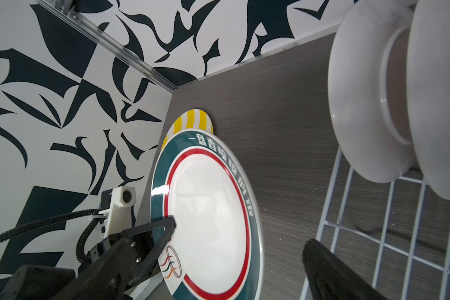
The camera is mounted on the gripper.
Compared with panning left, does panning the camera right carry less or more chance of the white-backed plate located at (x=367, y=63) blocking the middle of the view?
=> More
Suppose I mirror this picture across its horizontal axis. Would the white-backed plate located at (x=367, y=63) then appear on the right or left?
=> Right
